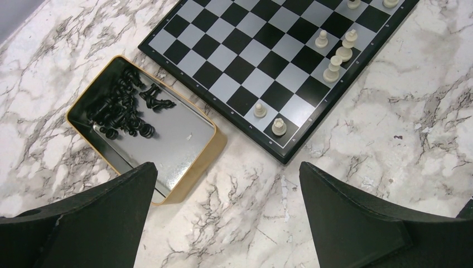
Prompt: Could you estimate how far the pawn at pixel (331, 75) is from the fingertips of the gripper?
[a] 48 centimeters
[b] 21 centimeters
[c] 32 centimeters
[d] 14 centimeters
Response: [b] 21 centimeters

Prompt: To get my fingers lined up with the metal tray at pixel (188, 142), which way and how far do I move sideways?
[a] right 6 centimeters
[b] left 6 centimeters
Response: [b] left 6 centimeters

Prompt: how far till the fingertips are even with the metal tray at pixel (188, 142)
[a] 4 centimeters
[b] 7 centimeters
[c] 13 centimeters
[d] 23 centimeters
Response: [c] 13 centimeters

